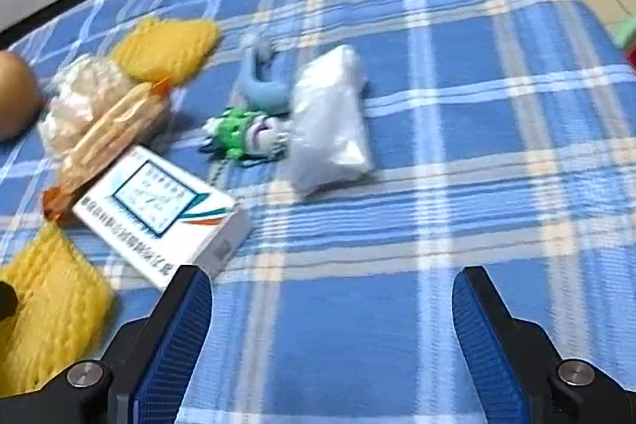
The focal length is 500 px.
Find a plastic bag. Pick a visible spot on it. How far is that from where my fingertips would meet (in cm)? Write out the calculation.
Where the fingertips would meet: at (340, 284), depth ~ 12.9 cm
Plastic bag: at (327, 120), depth ~ 21.1 cm
Ahead = object depth - fingertip depth = 21.1 - 12.9 = 8.2 cm
Right of the fingertips ~ -0.5 cm
Down from the fingertips ~ -4.7 cm
Straight-line distance = sqrt(ahead**2 + right**2 + down**2) = sqrt(8.2**2 + (-0.5)**2 + (-4.7)**2) = 9.5 cm
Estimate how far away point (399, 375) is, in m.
0.155
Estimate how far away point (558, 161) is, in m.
0.192
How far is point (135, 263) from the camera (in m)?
0.194
